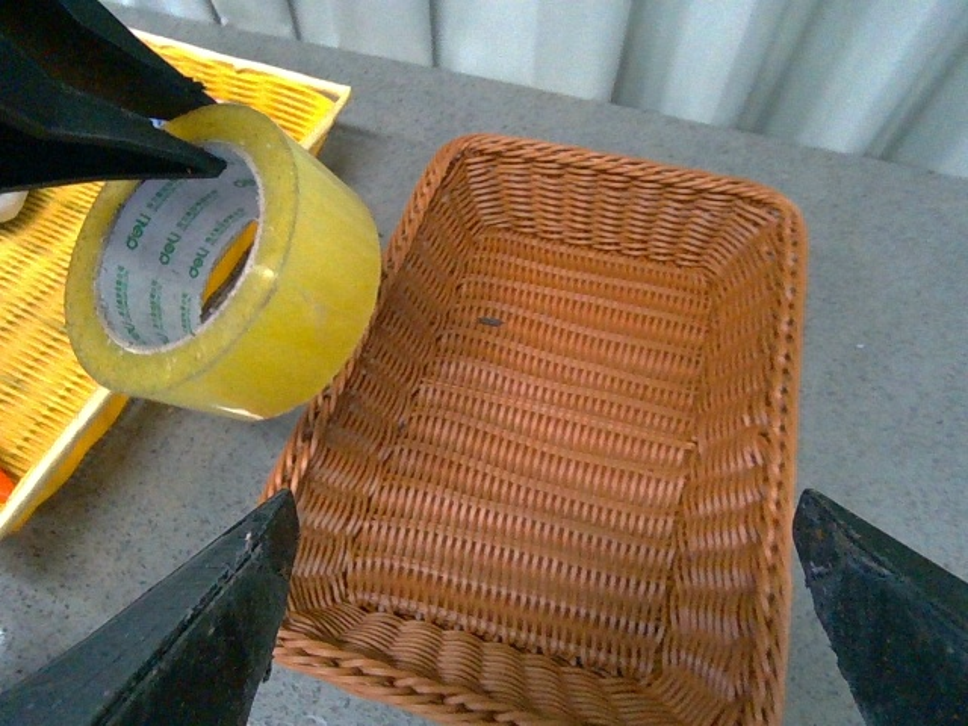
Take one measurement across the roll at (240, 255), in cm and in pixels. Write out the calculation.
Real size ≈ 10.2 cm
Opposite edges: (121, 392), (321, 163)
Size in pixels = √((321 - 121)² + (392 - 163)²) = 304 px
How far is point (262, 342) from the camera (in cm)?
18.8
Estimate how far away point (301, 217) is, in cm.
19.1
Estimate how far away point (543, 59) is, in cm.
52.8
